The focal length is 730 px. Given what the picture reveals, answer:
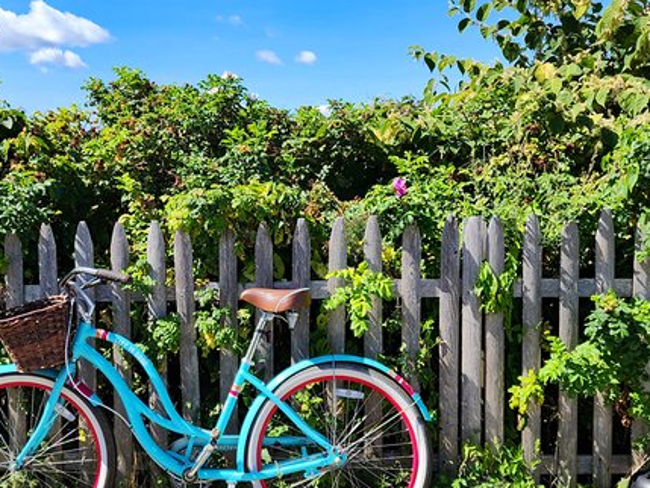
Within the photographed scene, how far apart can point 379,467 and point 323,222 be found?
134cm

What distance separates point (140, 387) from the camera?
12.4 ft

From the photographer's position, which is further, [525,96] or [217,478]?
[525,96]

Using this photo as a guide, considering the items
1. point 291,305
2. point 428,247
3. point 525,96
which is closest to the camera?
point 291,305

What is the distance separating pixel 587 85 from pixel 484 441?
2.40 m

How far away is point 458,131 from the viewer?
201 inches

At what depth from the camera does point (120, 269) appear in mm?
3668

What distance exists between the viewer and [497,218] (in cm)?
383

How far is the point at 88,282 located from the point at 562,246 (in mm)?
2411

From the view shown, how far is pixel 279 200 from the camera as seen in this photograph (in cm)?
385

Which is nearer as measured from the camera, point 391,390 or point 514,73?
point 391,390

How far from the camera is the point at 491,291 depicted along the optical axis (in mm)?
3817

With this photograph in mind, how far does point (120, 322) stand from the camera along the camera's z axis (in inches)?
145

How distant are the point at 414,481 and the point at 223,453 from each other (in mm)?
979

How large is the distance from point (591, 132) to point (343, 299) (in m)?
2.05

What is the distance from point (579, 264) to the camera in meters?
4.03

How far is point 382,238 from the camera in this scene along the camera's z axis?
12.9ft

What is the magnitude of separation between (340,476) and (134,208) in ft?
6.00

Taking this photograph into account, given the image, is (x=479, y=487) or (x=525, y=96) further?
(x=525, y=96)

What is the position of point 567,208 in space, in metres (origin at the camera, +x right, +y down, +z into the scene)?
(1.32, -0.19, 4.12)

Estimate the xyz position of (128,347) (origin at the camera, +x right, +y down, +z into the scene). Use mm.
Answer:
(-937, 494, 3429)

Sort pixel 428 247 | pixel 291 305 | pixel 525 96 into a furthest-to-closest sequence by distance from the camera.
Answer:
pixel 525 96 > pixel 428 247 > pixel 291 305

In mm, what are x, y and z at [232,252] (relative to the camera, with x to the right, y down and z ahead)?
(-476, 44, 3751)
